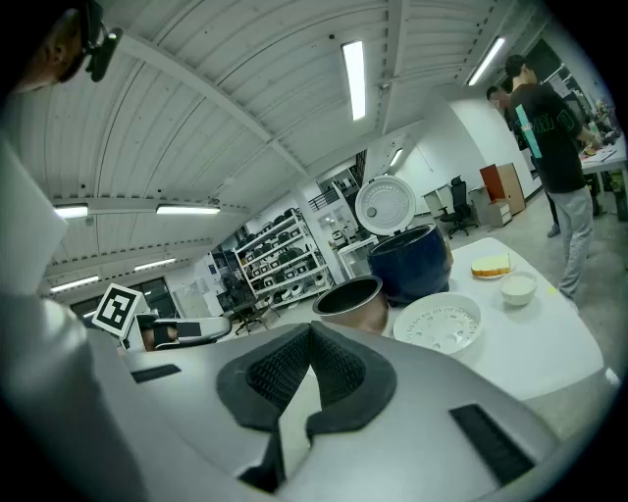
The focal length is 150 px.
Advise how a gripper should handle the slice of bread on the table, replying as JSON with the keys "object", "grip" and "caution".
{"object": "slice of bread", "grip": "light pinch on the crust edges", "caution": "avoid squeezing, as it is soft and can tear or squash"}
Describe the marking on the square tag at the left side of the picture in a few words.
Black-and-white blocky fiducial pattern
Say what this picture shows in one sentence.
A gripper's dark jaws are in the foreground of a workshop-like room, with a white table holding a dark blue rice cooker, a metal pot, a white perforated tray, a slice of bread and a small bowl, while people stand in the background.
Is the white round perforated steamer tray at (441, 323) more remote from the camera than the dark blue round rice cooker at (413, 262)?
no
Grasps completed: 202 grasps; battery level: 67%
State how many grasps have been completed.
202 grasps have been completed.
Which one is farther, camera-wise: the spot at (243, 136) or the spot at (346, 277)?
spot at (346, 277)
